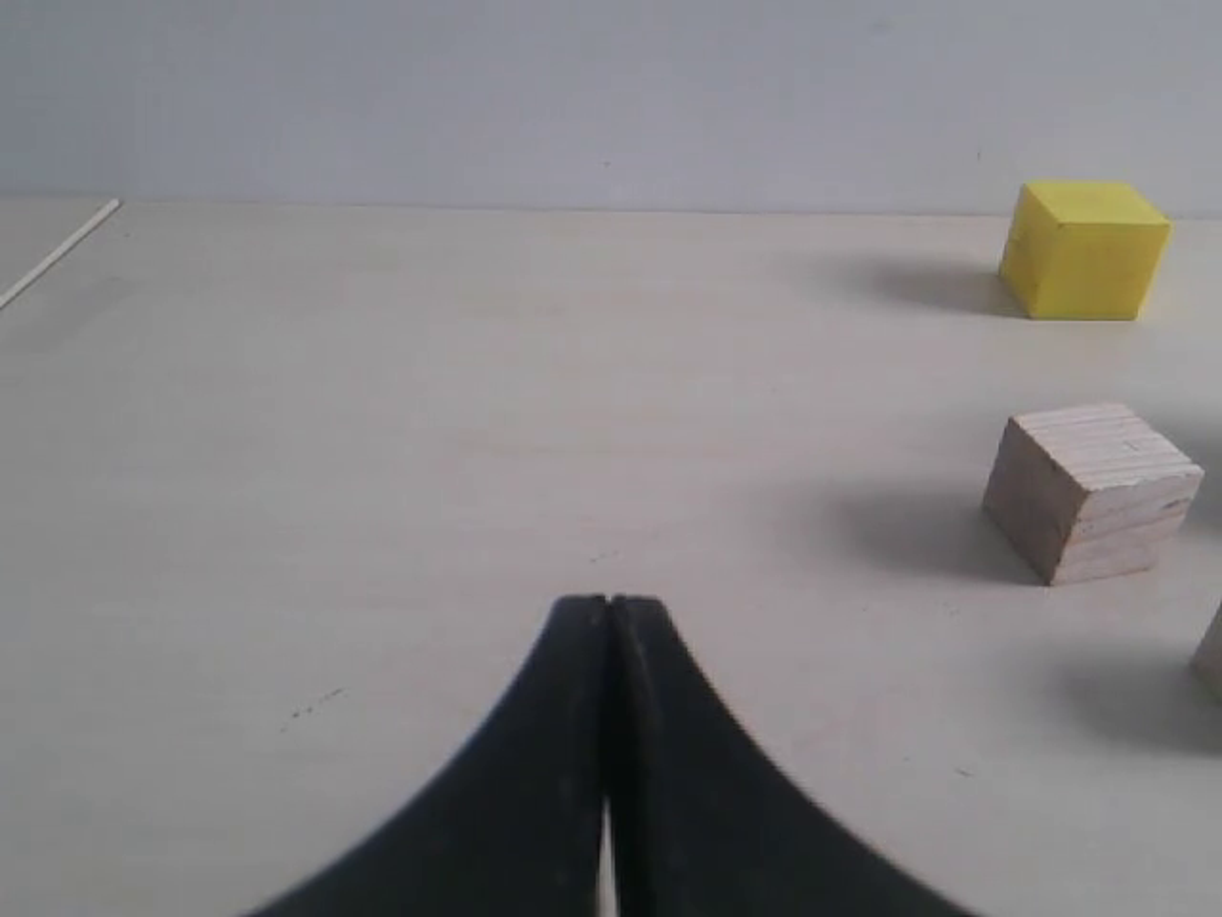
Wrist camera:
Measured across, the layered plywood cube comes to 75 mm.
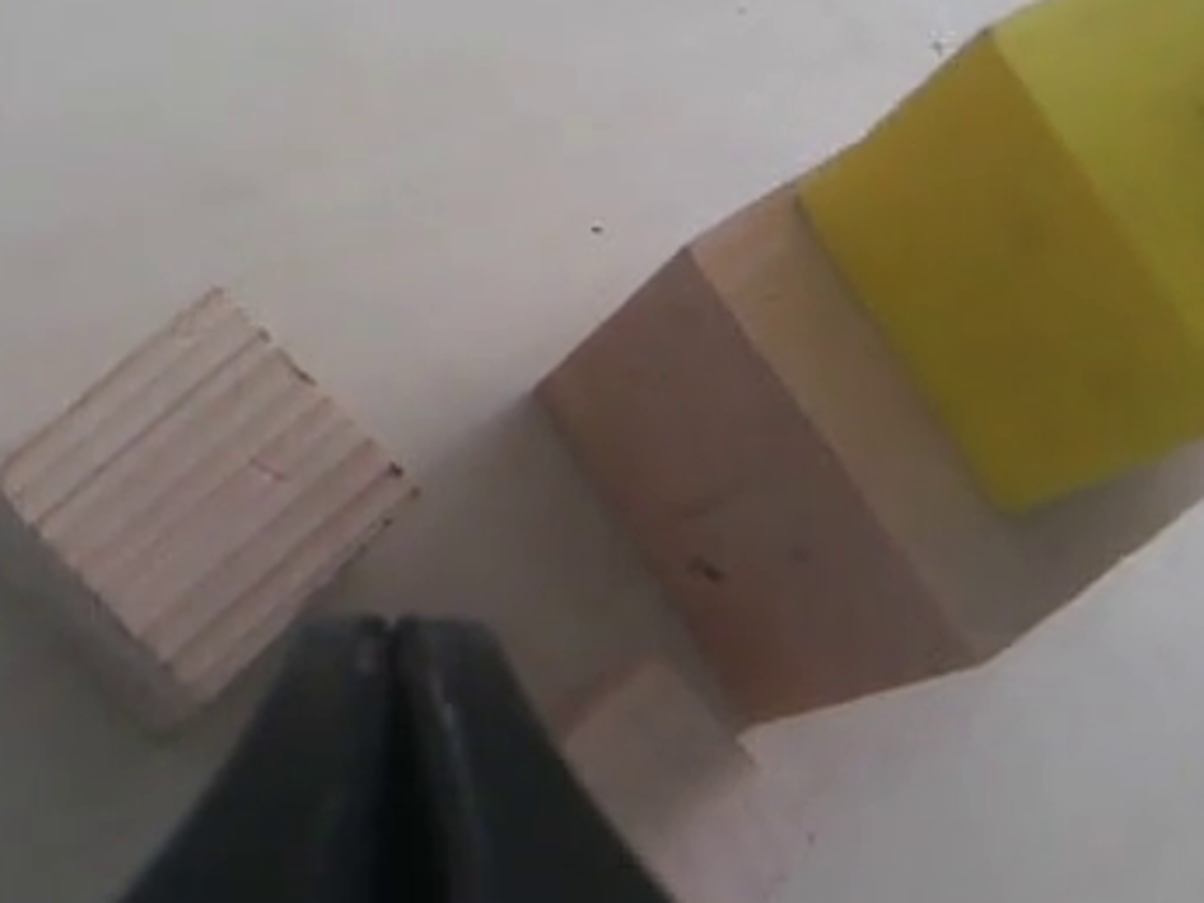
Measured across, the plywood cube at x=197, y=498 comes to 57 mm.
